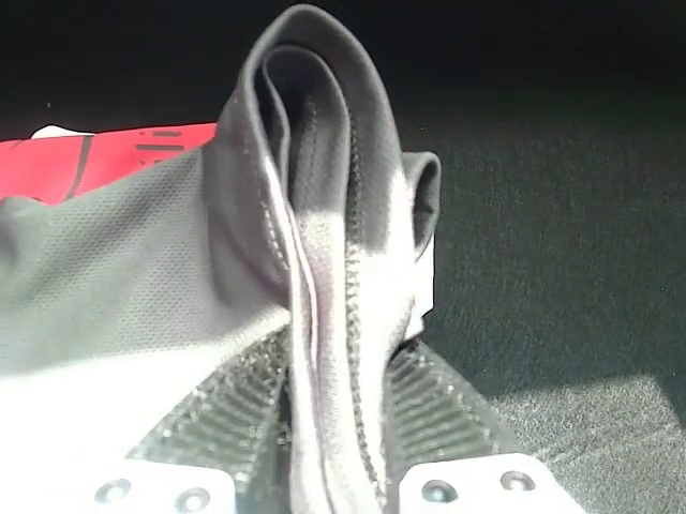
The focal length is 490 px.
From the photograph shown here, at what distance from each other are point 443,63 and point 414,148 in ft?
0.201

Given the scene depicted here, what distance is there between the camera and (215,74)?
0.264 metres

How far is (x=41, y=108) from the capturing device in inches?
9.37

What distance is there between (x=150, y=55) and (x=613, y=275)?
0.293 m

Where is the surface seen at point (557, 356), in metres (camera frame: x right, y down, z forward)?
(0.124, 0.060, 0.277)

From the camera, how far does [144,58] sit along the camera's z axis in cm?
25.6

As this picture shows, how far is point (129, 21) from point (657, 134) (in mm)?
335

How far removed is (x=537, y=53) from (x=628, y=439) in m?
0.242

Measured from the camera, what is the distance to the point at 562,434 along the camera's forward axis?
268 millimetres

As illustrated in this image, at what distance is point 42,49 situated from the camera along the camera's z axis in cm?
24.4

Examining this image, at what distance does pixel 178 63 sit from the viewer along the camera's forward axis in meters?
0.260

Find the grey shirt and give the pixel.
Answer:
(322, 203)

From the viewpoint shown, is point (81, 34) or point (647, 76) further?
point (647, 76)

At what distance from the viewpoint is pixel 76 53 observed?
0.248 meters

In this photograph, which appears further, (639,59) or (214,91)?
(639,59)

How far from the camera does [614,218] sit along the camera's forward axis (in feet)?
1.002

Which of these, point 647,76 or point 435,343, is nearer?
point 435,343

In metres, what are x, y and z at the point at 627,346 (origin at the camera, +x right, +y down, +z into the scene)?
(0.170, 0.057, 0.289)
